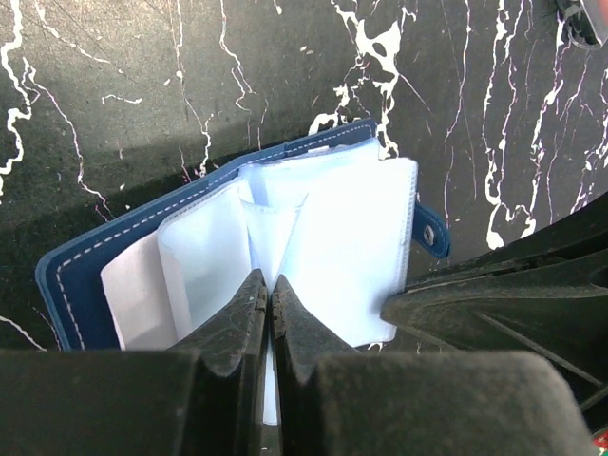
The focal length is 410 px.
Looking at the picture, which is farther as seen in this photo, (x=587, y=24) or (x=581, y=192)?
(x=581, y=192)

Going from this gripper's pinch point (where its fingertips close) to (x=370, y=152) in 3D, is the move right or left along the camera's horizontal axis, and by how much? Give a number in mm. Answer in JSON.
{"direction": "right", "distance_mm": 41}

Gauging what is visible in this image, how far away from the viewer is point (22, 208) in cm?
12.5

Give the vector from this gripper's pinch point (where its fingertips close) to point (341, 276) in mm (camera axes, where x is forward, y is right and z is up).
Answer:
(23, 28, -1)

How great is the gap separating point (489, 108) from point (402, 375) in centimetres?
25.9

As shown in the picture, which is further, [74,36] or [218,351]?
[74,36]

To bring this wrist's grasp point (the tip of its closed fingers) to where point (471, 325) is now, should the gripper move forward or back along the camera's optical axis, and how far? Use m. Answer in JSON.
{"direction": "forward", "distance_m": 0.021}

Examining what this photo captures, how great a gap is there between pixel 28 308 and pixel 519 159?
29.8cm

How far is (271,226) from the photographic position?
0.16 metres

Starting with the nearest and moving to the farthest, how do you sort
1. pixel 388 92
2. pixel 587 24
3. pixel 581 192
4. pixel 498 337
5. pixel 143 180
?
pixel 143 180
pixel 498 337
pixel 388 92
pixel 587 24
pixel 581 192

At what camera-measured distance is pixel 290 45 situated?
165 mm

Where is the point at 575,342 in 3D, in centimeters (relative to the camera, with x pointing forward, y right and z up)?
(15.9, 10.1, -4.3)

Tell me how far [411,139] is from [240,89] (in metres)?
0.10

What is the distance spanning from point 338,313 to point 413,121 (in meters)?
0.11

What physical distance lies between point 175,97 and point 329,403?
13.6 centimetres

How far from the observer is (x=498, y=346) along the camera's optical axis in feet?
0.56

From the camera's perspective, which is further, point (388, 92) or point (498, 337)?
point (388, 92)

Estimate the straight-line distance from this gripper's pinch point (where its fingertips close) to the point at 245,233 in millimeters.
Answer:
21

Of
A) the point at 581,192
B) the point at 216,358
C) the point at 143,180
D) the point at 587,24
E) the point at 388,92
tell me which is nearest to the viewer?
the point at 216,358

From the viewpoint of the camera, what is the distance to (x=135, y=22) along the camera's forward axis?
0.13 meters

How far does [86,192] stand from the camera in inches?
5.31

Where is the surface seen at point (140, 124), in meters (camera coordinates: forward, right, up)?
(0.139, -0.057, 0.036)

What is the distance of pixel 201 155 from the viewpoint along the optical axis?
0.511 ft

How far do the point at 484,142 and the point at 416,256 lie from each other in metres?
0.08

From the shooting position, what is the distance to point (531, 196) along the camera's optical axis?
1.035ft

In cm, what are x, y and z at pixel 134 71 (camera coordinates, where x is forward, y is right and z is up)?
(13.3, -5.7, 5.2)

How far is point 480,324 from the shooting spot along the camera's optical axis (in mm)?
168
